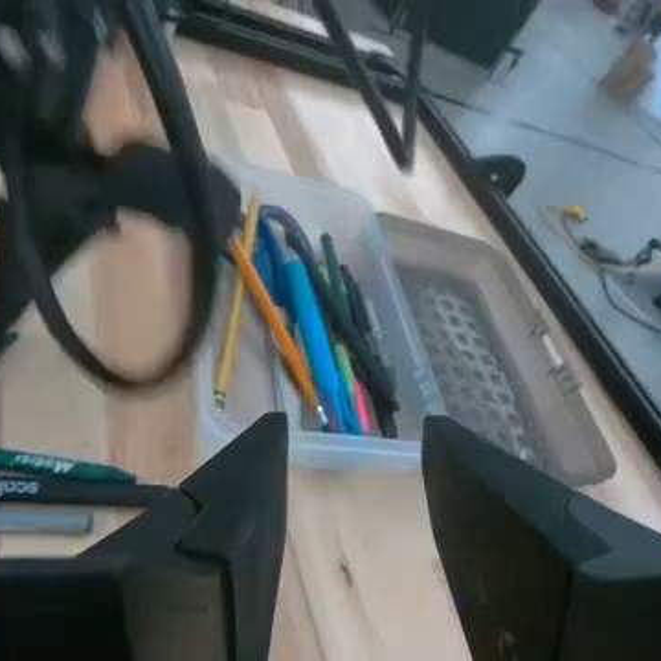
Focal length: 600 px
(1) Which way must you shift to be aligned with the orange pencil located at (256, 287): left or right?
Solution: left
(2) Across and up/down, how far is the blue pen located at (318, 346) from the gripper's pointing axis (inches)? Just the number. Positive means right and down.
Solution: (-0.1, 2.6)
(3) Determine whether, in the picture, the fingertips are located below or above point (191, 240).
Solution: below
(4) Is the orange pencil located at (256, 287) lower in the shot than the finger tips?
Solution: no
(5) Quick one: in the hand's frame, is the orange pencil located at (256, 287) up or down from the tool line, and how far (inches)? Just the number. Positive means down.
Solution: 1.6
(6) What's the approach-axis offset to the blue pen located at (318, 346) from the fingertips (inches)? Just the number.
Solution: 8.4
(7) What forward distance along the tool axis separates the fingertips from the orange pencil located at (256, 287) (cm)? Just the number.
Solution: 23.8
